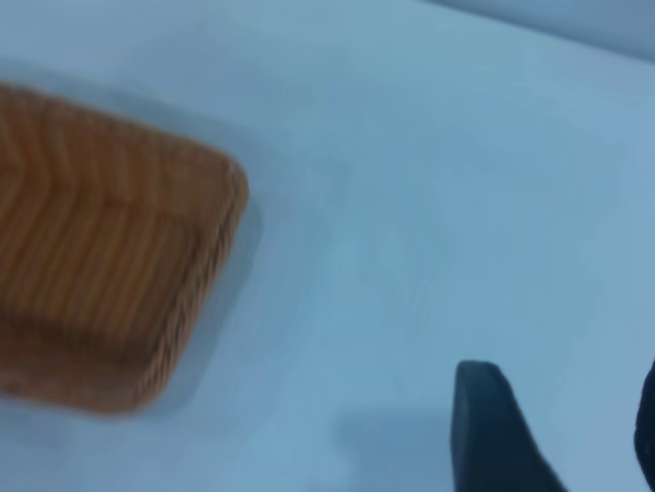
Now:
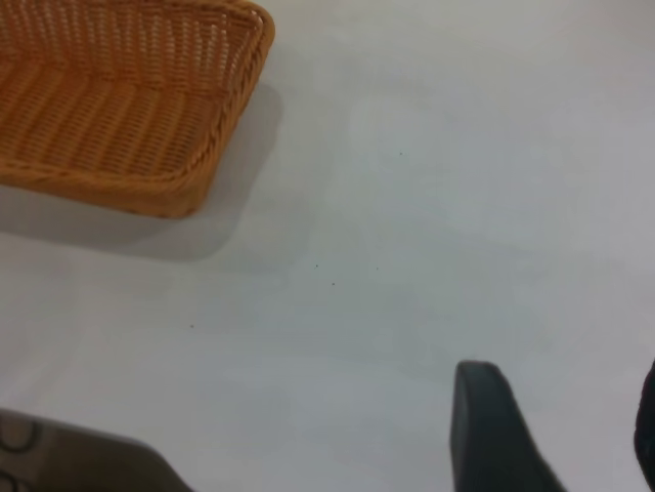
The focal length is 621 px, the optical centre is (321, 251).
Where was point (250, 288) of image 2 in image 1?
[215, 460]
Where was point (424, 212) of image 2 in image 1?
[401, 374]
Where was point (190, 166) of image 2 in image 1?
[148, 381]
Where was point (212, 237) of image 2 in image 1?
[179, 395]
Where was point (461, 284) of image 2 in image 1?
[430, 466]
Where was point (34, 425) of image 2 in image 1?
out of view
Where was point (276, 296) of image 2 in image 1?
[241, 471]
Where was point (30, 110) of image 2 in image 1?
out of view
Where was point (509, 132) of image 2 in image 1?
[504, 273]
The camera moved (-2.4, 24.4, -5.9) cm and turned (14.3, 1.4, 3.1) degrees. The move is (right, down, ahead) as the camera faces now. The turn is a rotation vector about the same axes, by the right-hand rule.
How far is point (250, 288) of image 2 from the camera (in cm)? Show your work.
In image 1: (215, 460)
Lens distortion: small
With the camera's turn undone = (215, 460) rotated by (-14.3, -1.4, -3.1) degrees = (202, 661)
Parallax in y = 661 - 288 = 373 px
Pixels from centre = 661 - 251 = 410 px
Depth = (focal length * move down - pixels from centre * move ahead) / parallax = (621 * 24.4 - 410 * (-5.9)) / 373 = (15152.4 - (-2419)) / 373 = 17571.4 / 373 = 47.1 cm
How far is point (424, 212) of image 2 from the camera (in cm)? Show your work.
In image 1: (401, 374)
Lens distortion: small
With the camera's turn undone = (401, 374) rotated by (-14.3, -1.4, -3.1) degrees = (403, 542)
Parallax in y = 542 - 212 = 330 px
Pixels from centre = 542 - 251 = 291 px
Depth = (focal length * move down - pixels from centre * move ahead) / parallax = (621 * 24.4 - 291 * (-5.9)) / 330 = (15152.4 - (-1716.9)) / 330 = 16869.3 / 330 = 51.1 cm
